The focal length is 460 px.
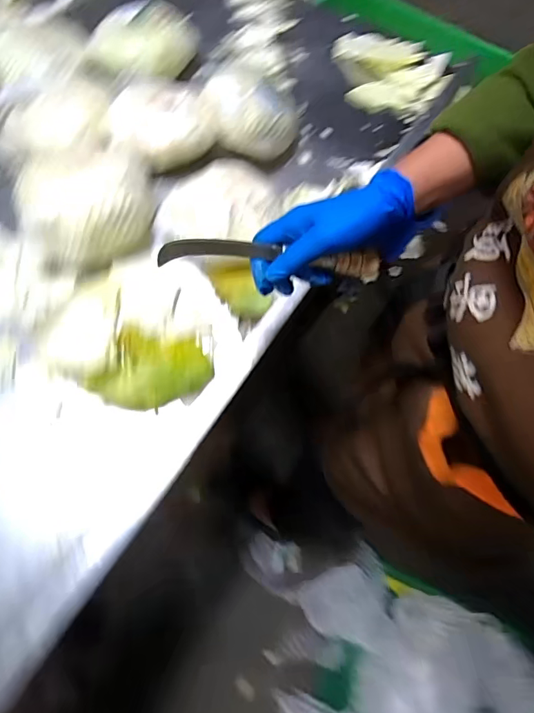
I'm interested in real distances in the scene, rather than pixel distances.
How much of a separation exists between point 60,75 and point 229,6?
1.297 feet

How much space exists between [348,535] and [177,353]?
33.79 inches

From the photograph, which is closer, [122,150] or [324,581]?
[122,150]

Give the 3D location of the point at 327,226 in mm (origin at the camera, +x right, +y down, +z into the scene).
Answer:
(52, -114, 380)

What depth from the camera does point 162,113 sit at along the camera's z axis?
61.7cm

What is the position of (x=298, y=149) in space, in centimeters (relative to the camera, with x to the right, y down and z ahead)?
(5.3, -34.2, 70.2)

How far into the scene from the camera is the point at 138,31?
2.133ft

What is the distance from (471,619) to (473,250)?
3.204 ft

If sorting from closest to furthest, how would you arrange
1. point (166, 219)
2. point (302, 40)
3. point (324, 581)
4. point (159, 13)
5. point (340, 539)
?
point (166, 219) < point (159, 13) < point (302, 40) < point (324, 581) < point (340, 539)

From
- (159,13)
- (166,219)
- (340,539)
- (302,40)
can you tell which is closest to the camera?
(166,219)

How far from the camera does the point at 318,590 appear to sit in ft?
3.54

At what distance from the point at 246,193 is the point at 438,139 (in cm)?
27.4

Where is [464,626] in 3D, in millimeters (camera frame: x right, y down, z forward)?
(405, 524, 1096)

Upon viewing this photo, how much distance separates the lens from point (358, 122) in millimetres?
728

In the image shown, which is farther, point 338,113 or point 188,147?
point 338,113

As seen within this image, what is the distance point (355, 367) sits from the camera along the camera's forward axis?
4.175 feet

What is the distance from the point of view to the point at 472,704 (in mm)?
1045

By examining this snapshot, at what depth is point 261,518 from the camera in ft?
4.20

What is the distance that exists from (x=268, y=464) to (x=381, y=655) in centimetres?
44.6

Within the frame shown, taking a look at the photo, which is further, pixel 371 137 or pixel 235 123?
pixel 371 137

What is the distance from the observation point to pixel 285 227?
0.41m

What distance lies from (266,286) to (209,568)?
3.227 feet

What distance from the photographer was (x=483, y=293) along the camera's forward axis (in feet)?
1.15
